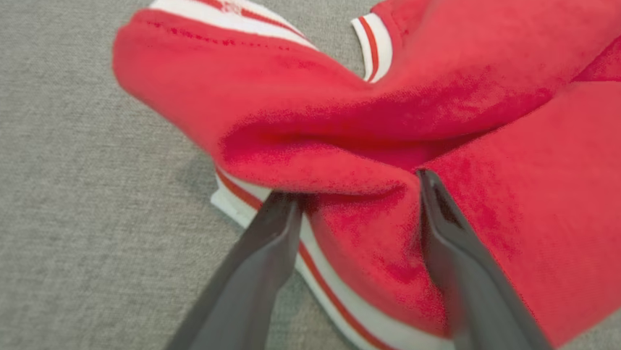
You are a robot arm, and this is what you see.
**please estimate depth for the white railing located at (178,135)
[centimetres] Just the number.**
not in frame

**Point to a striped hem, then give the depth in centimetres.**
(357,325), 9.8cm

**distance from camera to point (85,0)? [centimetres] Just the number.**
19.3

**Camera-to-point (120,235) range? [centimetres] Just the number.**
11.6

